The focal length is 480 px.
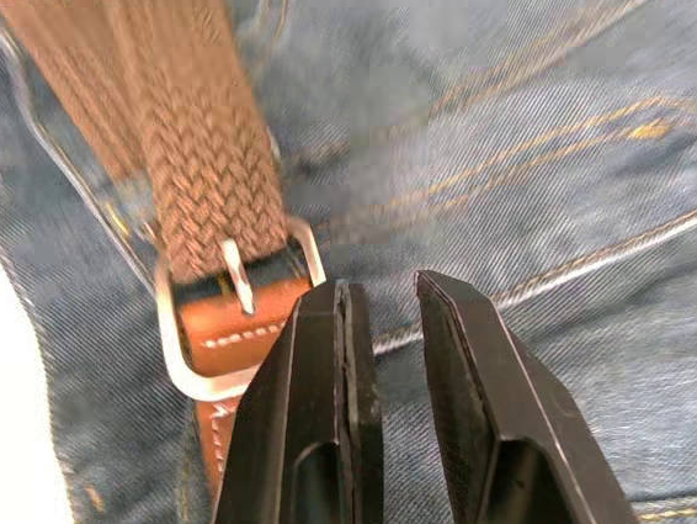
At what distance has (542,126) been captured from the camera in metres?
0.15

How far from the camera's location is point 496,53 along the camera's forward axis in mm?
174

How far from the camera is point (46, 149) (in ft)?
0.49

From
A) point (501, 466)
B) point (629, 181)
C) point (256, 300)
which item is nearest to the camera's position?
point (501, 466)

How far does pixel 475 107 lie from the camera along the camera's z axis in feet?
0.53

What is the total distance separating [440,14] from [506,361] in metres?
0.16

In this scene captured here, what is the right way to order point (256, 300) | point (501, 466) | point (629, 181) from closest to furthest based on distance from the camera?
point (501, 466), point (256, 300), point (629, 181)

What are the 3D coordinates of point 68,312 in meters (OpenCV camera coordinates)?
(-0.080, 0.014, 0.138)

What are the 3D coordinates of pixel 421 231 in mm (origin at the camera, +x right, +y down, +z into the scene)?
(21, -9, 142)

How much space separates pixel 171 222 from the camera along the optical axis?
10.8cm

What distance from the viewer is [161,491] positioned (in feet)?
0.37

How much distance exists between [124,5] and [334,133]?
6.9cm

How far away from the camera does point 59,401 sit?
0.429ft

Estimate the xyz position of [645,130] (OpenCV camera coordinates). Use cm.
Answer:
(9.2, -4.1, 14.8)

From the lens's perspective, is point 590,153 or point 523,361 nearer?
point 523,361

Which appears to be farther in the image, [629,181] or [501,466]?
[629,181]

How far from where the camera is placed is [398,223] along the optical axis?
0.14m

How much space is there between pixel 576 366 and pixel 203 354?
0.296 feet

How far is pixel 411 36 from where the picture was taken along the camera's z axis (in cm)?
18.2

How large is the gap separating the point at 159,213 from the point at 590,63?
0.493ft

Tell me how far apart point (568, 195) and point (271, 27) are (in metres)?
0.12

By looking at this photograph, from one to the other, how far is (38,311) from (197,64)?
8.5 cm

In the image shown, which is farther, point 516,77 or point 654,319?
point 516,77
